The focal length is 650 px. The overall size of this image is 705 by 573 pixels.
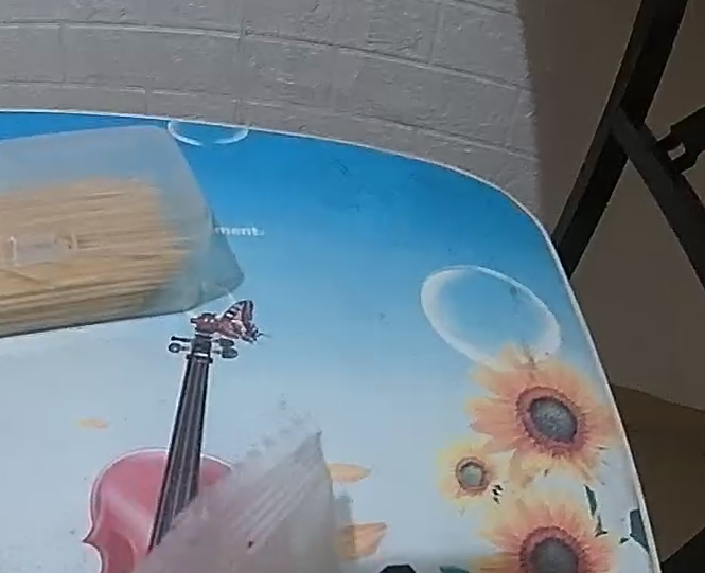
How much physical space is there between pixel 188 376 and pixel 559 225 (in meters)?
0.57

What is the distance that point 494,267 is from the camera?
0.763 feet

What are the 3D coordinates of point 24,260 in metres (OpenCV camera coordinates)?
(-0.087, -0.009, 0.159)

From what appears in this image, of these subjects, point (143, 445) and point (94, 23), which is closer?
point (143, 445)

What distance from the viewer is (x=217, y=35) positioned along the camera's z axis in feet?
2.09

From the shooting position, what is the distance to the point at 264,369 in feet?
0.55

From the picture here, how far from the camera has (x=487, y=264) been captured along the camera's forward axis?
0.764 feet

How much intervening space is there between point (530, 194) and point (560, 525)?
2.092 ft

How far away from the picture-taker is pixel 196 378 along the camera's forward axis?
15.9cm

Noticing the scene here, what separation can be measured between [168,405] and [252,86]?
1.907 ft

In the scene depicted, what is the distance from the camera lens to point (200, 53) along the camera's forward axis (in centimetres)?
64.7

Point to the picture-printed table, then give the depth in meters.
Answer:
[384,328], 0.192 meters

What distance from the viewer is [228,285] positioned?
0.19 metres

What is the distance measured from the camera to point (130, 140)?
0.624 ft

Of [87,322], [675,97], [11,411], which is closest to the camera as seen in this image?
[11,411]

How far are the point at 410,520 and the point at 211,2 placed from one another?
0.60m

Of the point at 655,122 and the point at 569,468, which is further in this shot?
the point at 655,122

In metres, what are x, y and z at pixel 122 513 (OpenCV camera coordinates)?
(-0.048, 0.048, 0.124)
